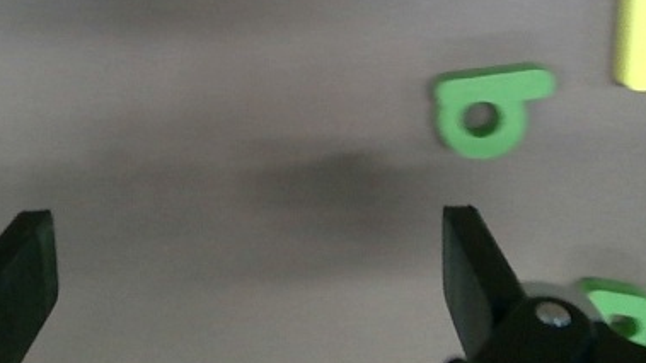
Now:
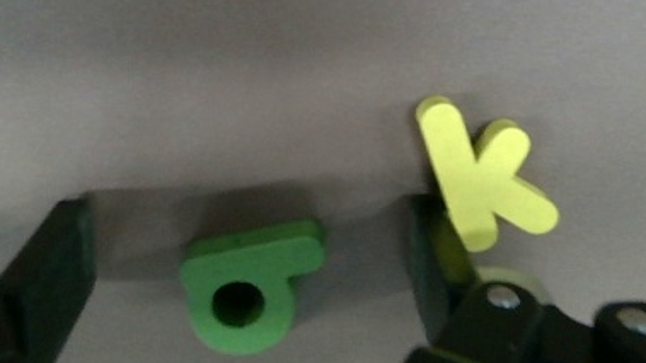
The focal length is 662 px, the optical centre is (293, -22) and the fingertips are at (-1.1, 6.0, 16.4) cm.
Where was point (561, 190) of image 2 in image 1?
out of view
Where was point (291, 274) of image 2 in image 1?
[524, 98]
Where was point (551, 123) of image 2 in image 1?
out of view
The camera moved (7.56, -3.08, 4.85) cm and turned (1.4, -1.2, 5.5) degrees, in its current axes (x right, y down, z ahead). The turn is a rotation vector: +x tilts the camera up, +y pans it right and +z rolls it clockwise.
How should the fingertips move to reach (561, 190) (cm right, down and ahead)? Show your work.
Match in image 1: out of view, so can't triangulate
Depth ≈ 14.6 cm
Right of the camera = (x - centre x) * depth / focal length = (561 - 293) * 14.6 / 662 = 5.9 cm
Down from the camera = (y - centre y) * depth / focal length = (190 - (-22)) * 14.6 / 662 = 4.7 cm
From the fingertips = (right, down, depth) - fingertips = (5.9, 4.7, 14.6) - (-1.1, 6.0, 16.4) = (7.0, -1.3, -1.8) cm
Between the fingers? no
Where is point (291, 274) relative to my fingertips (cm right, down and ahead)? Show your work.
Match in image 1: (524, 98)
Lens distortion: small
With the camera's turn undone = (524, 98) rotated by (-1.4, 1.2, -5.5) degrees = (552, 92)
Parallax in x = 552 - 291 = 261 px
Pixels from centre = 552 - 293 = 259 px
Depth = (focal length * move right - pixels from centre * move ahead) / parallax = (662 * 7.56 - 259 * 4.85) / 261 = (5004.72 - 1256.15) / 261 = 3748.57 / 261 = 14.4 cm
Right of the camera = (x - centre x) * depth / focal length = (291 - 293) * 14.4 / 662 = 0.0 cm
Down from the camera = (y - centre y) * depth / focal length = (274 - (-22)) * 14.4 / 662 = 6.4 cm
From the fingertips = (right, down, depth) - fingertips = (0.0, 6.4, 14.4) - (-1.1, 6.0, 16.4) = (1.1, 0.4, -2.0) cm
Between the fingers? yes
